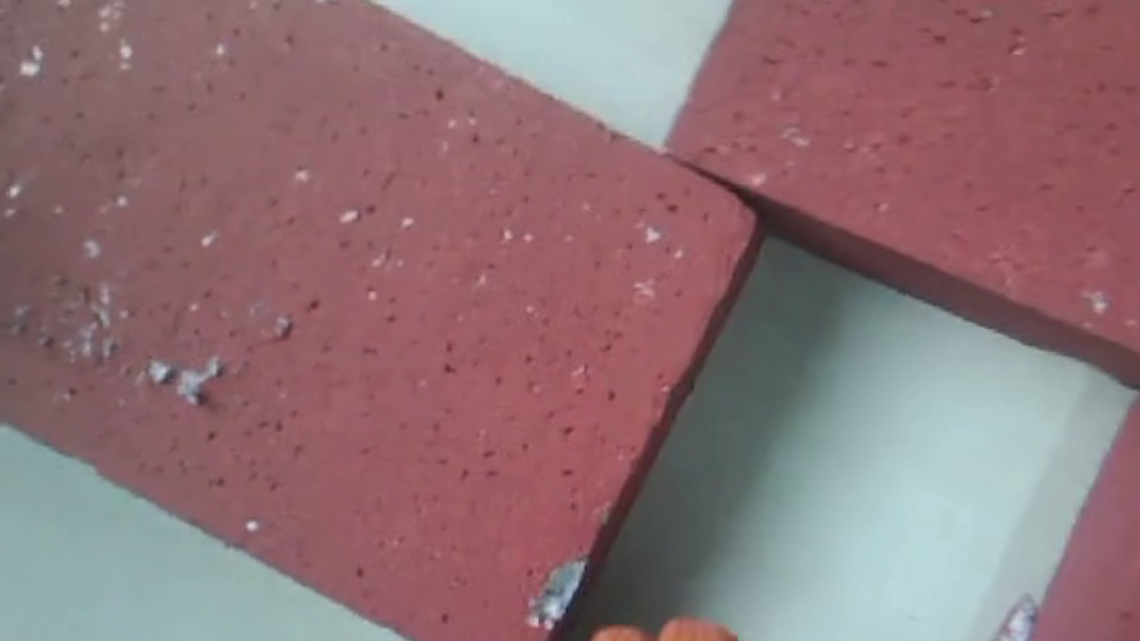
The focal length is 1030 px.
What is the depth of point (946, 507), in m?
0.265
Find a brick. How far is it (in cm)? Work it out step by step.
Position in the image: (453, 290)
Edge pixels: (174, 510), (425, 34)
Size in pixels = √((425 − 174)² + (510 − 34)²) = 538 px
True size ≈ 12.0 cm
Depth = focal length × true size ÷ size in pixels = 1030 × 12.0 ÷ 538 = 23.0 cm
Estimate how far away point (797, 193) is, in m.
0.221
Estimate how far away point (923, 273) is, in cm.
23.0
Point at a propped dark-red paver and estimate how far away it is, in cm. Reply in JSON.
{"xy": [1086, 160], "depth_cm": 21.6}
